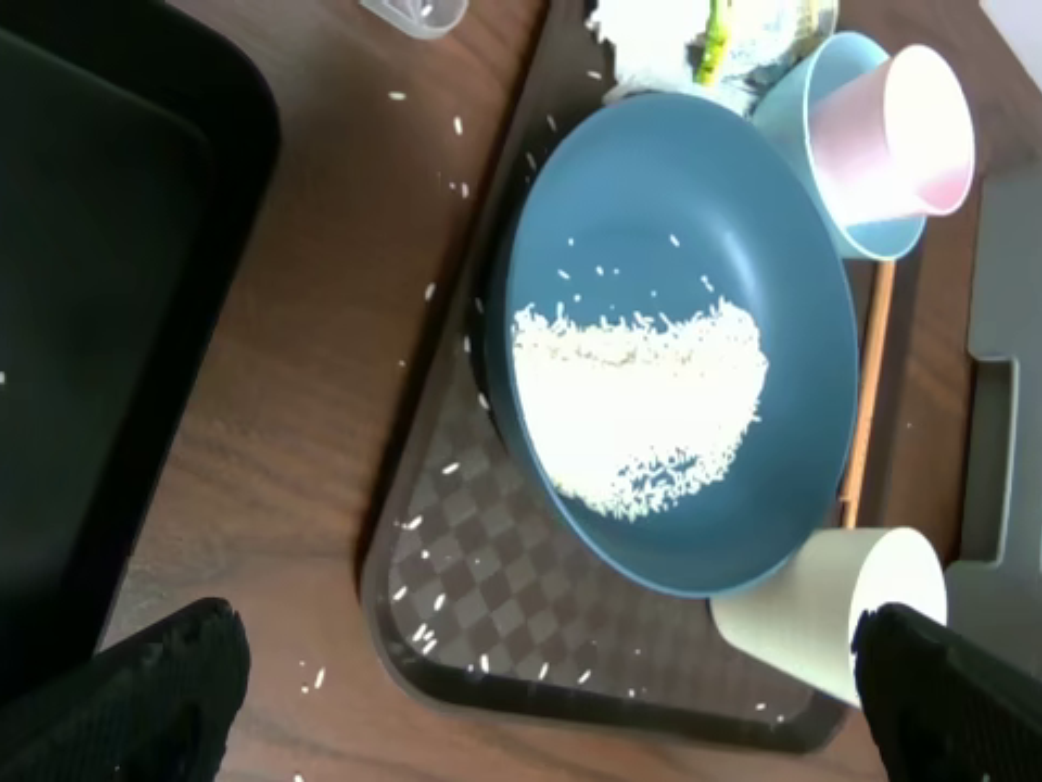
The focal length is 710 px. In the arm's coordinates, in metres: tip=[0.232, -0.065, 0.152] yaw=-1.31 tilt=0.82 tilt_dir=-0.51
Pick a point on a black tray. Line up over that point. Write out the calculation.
Black tray: pixel (64, 122)
Where the gripper would land: (242, 534)
Error right in the image ≈ -0.056 m
Error up in the image ≈ 0.120 m
Image right, in the arm's axes = (cos(yaw), sin(yaw)) = (cos(-1.31), sin(-1.31)) = (0.258, -0.966)
Image up, in the arm's axes = (-sin(yaw), cos(yaw)) = (0.966, 0.258)
Move = error right · image right + error up · image up = -0.056 · (0.258, -0.966) + 0.120 · (0.966, 0.258) = (0.101, 0.085) m
Target = tip + move = (0.232, -0.065) + (0.101, 0.085) = (0.333, 0.020) m
Length of the move = √(0.101² + 0.085²) = 0.132 m
Lined up before the move (within 0.02 m)? 0.132 ≥ 0.02, so no
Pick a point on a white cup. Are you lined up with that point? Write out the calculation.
White cup: pixel (856, 572)
Where the gripper would land: (242, 534)
Error right in the image ≈ 0.212 m
Error up in the image ≈ -0.018 m
Image right, in the arm's axes = (cos(yaw), sin(yaw)) = (cos(-1.31), sin(-1.31)) = (0.258, -0.966)
Image up, in the arm's axes = (-sin(yaw), cos(yaw)) = (0.966, 0.258)
Move = error right · image right + error up · image up = 0.212 · (0.258, -0.966) + (-0.018) · (0.966, 0.258) = (0.037, -0.209) m
Target = tip + move = (0.232, -0.065) + (0.037, -0.209) = (0.269, -0.274) m
Length of the move = √(0.037² + (-0.209)²) = 0.212 m
Lined up (within 0.02 m)? 0.212 ≥ 0.02, so no
